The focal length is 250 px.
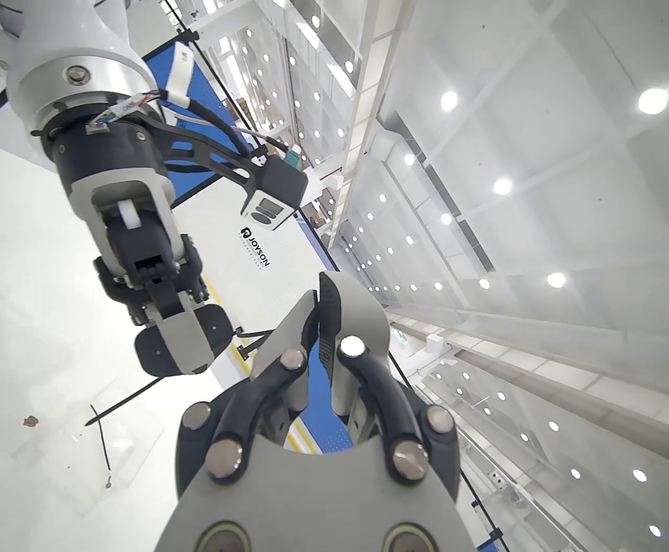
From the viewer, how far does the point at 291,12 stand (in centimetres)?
335.2

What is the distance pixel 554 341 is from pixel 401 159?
307.9cm

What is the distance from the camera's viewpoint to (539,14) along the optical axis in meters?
1.747

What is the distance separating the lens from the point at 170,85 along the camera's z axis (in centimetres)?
13.2

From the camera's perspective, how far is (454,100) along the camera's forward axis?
8.915 feet

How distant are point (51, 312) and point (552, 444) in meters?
5.210

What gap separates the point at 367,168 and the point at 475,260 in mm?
2370

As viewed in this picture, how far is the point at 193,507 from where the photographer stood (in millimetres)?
48

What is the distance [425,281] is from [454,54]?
354.8cm

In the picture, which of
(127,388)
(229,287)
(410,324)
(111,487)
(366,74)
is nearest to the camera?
(111,487)

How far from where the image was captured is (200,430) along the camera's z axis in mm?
64

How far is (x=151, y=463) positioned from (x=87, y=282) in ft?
0.940

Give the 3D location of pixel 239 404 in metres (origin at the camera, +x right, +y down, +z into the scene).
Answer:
(-0.024, 0.038, 0.067)

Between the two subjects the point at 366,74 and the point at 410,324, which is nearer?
the point at 366,74

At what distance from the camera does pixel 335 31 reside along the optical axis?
3293 mm

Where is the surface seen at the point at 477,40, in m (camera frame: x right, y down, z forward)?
(1.353, -2.039, 2.229)

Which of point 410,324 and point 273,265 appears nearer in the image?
point 273,265

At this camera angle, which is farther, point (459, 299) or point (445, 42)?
point (459, 299)

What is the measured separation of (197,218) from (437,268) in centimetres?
392.8

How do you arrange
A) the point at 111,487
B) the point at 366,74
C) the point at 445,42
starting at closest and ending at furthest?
the point at 111,487
the point at 445,42
the point at 366,74

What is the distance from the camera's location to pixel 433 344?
15.335 ft

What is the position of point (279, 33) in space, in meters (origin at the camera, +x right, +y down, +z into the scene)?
(-0.760, -3.438, 3.731)

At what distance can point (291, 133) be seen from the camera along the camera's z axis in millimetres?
5352
